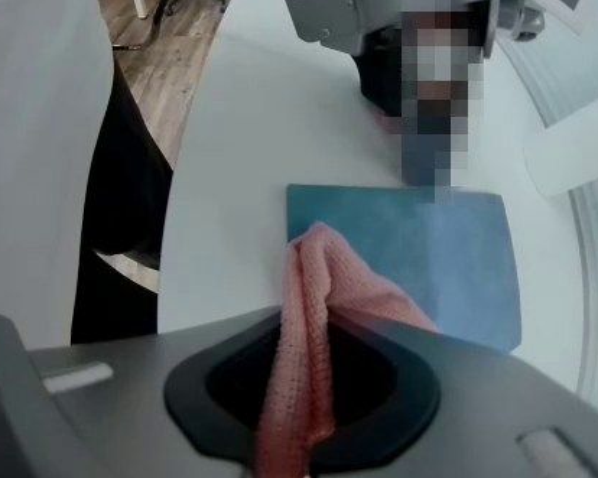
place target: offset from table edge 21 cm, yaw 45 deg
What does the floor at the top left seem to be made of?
It looks like wood or wood-effect planks.

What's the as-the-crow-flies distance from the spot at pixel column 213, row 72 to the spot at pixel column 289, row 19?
12cm.

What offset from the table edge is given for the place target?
21 cm

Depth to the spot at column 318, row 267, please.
12cm.

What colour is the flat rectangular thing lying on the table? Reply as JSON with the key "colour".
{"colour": "blue"}

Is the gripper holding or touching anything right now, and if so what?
It seems to be holding a pink knitted cloth.

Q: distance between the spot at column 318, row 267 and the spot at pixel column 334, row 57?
20cm.

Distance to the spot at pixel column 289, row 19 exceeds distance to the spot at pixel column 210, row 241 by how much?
4cm.

